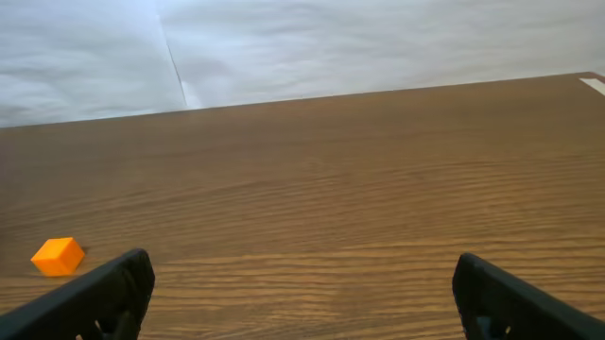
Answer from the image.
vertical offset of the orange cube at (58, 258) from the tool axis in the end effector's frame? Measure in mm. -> down by 140
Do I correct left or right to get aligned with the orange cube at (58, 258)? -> left
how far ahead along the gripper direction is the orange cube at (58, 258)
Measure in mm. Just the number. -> 145
